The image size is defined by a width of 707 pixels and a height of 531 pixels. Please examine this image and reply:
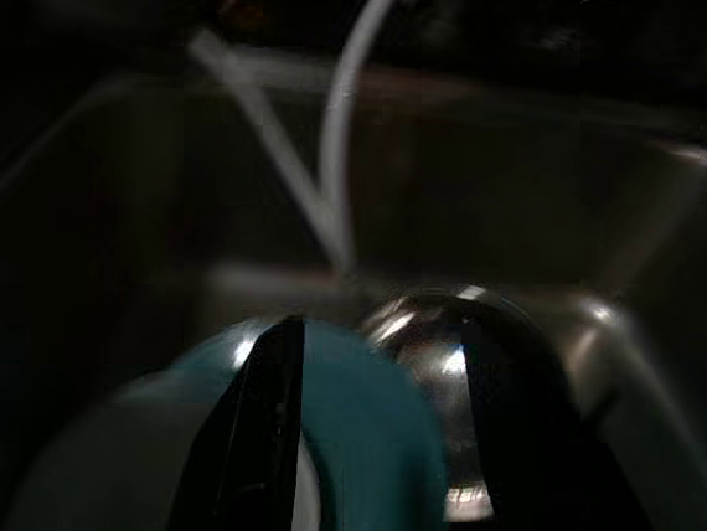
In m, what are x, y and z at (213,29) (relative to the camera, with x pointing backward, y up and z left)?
(-0.385, 0.185, 0.109)

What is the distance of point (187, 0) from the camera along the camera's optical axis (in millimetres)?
352

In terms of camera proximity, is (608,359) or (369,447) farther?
(608,359)

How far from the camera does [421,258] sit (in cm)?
47.8

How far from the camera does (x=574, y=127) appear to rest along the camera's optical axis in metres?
0.412

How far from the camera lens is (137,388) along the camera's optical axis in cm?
28.7

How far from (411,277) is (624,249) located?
0.646 ft

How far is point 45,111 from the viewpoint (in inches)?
11.58

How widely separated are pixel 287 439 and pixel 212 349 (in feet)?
0.873

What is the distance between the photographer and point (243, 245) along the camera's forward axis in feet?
1.486

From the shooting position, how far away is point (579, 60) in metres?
0.446

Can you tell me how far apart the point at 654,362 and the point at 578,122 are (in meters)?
0.226

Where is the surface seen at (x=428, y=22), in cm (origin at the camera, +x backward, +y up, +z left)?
(-42.8, 20.9, -6.5)

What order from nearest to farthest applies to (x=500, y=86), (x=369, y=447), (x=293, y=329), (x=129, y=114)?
(x=293, y=329)
(x=369, y=447)
(x=129, y=114)
(x=500, y=86)

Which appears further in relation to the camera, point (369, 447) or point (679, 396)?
point (679, 396)

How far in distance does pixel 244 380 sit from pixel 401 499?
22.6 cm

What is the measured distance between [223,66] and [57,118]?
13.0 cm

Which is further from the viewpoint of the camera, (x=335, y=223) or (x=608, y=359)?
(x=608, y=359)

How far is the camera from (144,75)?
0.359m

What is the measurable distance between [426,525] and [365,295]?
23.3 cm

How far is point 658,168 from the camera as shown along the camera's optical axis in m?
0.422

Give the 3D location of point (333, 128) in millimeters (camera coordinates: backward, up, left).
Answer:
(-303, 84, 12)

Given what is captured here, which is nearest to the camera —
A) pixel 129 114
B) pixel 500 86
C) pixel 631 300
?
pixel 129 114
